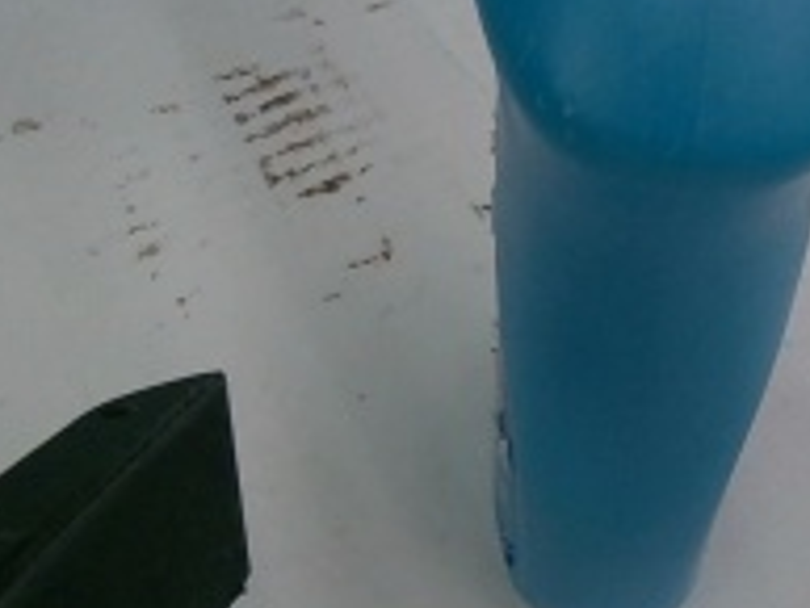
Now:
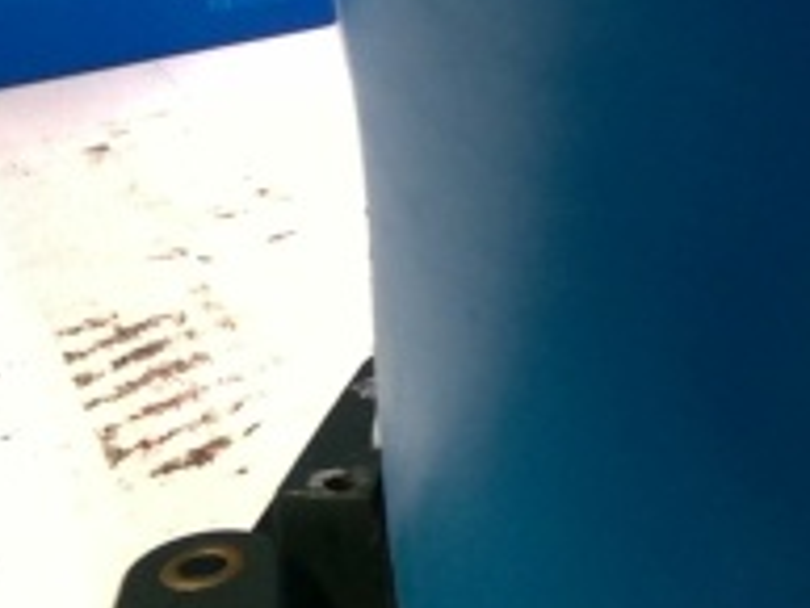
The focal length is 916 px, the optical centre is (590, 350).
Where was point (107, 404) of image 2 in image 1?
[260, 140]
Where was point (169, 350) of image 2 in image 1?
[300, 100]
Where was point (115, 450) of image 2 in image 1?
[271, 176]
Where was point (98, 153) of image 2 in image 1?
out of view
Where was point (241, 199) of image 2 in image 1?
out of view
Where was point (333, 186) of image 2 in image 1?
out of view
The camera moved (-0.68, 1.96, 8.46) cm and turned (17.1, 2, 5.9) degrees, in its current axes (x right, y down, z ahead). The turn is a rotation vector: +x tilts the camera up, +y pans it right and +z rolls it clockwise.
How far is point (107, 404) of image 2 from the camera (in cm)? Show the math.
Same point in image 1: (260, 140)
Lens distortion: small
With the camera's turn undone = (260, 140) rotated by (-17.1, -2, -5.9) degrees = (224, 452)
Shift in x = 224 - 107 = 117 px
Pixels from centre = 224 - 590 = -366 px
Depth = (focal length × move right - pixels from centre × move ahead) / shift = (916 × (-0.68) - (-366) × 8.46) / 117 = (-622.88 - (-3096.36)) / 117 = 2473.48 / 117 = 21.1 cm
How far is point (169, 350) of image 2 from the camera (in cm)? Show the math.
Same point in image 1: (300, 100)
Lens distortion: small
With the camera's turn undone = (300, 100) rotated by (-17.1, -2, -5.9) degrees = (264, 410)
Shift in x = 264 - 169 = 95 px
Pixels from centre = 264 - 590 = -326 px
Depth = (focal length × move right - pixels from centre × move ahead) / shift = (916 × (-0.68) - (-326) × 8.46) / 95 = (-622.88 - (-2757.96)) / 95 = 2135.08 / 95 = 22.5 cm
